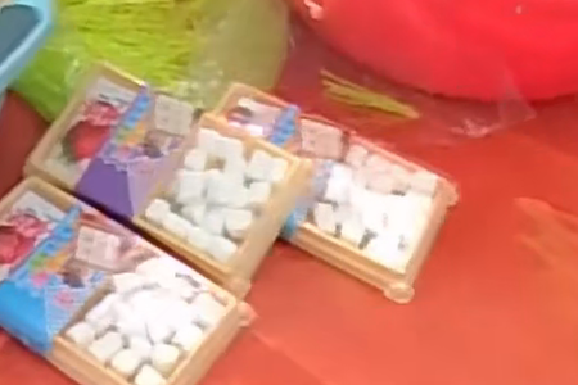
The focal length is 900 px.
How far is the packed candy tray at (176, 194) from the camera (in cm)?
45.8
